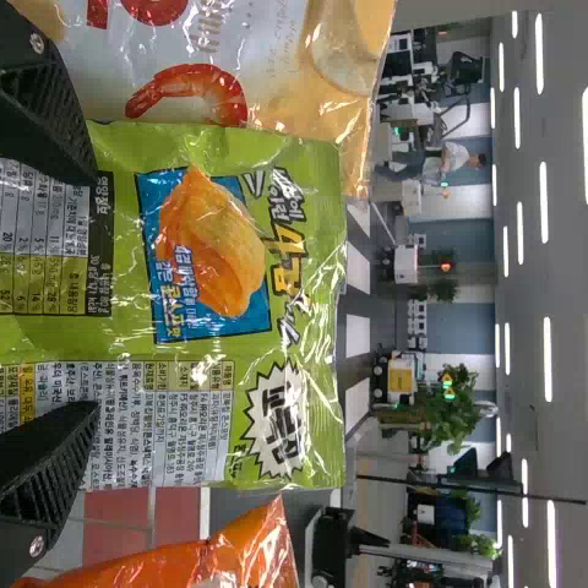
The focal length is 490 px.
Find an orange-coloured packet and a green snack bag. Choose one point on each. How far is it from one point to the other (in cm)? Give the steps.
Orange-coloured packet: pixel (250, 554), depth ≈ 20.9 cm
Green snack bag: pixel (165, 293), depth ≈ 19.3 cm
Difference in the image plane ≈ 11.8 cm
Depth difference = 20.9 - 19.3 = 1.6 cm
Straight-line distance = sqrt(difference in the image plane^2 + depth difference^2) = sqrt(11.8^2 + 1.6^2) = 11.9 cm
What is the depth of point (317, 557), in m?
3.859
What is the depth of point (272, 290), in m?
0.210
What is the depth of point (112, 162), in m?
0.192
